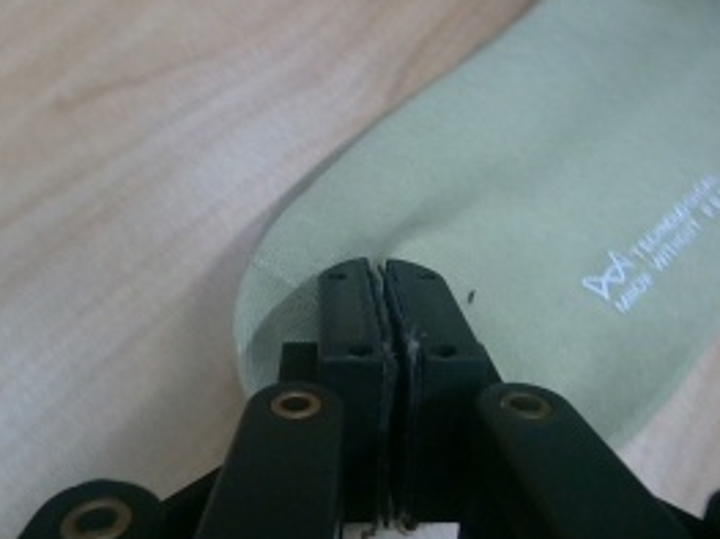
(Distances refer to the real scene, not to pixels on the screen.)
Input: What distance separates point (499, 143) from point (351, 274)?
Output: 1.8 inches
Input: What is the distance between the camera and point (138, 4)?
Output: 5.3 inches
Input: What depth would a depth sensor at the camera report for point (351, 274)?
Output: 3.8 inches
